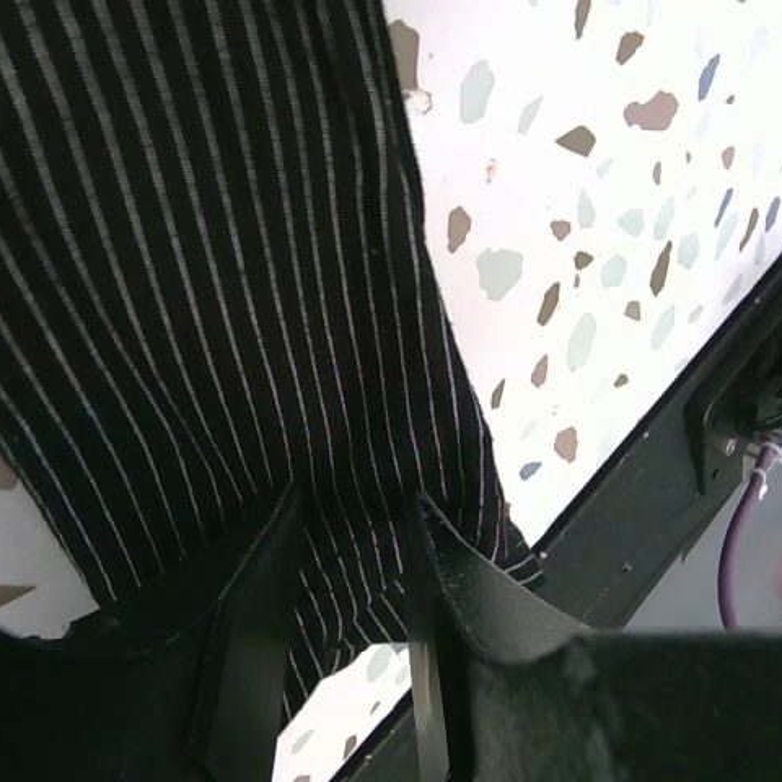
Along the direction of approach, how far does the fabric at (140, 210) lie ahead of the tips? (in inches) 0.5 inches
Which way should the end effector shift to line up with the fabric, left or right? left
